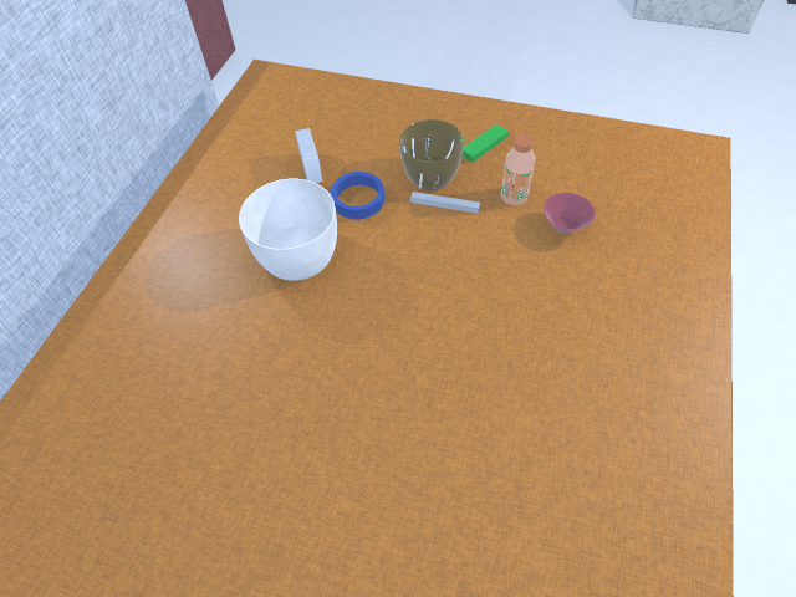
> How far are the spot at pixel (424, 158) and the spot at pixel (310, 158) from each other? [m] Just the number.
0.22
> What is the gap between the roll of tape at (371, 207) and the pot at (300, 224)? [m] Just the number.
0.04
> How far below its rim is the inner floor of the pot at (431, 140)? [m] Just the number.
0.07
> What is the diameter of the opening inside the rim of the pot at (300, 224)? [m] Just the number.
0.15
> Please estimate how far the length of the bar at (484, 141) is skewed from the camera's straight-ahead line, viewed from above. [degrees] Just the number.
49
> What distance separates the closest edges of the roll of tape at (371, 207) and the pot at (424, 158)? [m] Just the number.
0.05
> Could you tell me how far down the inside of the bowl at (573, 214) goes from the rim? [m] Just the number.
0.03
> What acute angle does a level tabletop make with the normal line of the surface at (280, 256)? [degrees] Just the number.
2
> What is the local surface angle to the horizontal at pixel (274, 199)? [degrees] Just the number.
86
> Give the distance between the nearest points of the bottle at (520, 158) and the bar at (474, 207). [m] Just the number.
0.05
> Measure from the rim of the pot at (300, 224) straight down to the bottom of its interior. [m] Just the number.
0.10
